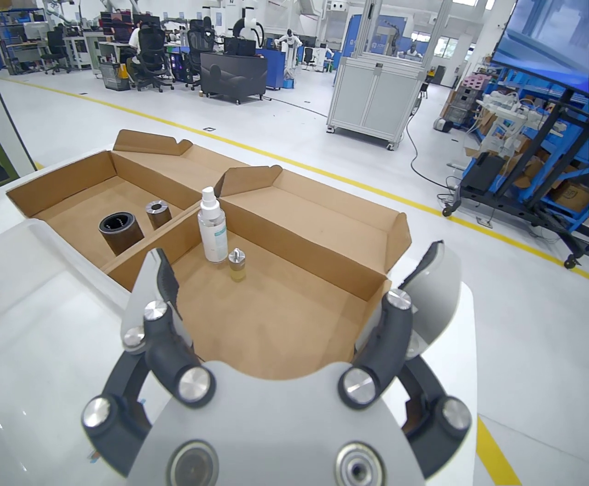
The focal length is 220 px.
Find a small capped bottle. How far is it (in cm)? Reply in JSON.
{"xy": [237, 267], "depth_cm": 34.3}
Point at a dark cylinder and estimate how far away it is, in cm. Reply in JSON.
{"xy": [118, 232], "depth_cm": 31.9}
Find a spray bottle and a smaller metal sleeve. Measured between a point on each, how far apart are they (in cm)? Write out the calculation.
Spray bottle: pixel (211, 230), depth: about 33.6 cm
Smaller metal sleeve: pixel (158, 213), depth: about 38.8 cm
Difference across the image: about 11.5 cm
Depth difference = 38.8 - 33.6 = 5.2 cm
Distance = sqrt(difference across the image^2 + depth difference^2) = sqrt(11.5^2 + 5.2^2) = 12.6 cm
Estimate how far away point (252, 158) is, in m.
2.05
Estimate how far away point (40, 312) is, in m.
0.30
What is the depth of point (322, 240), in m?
0.36
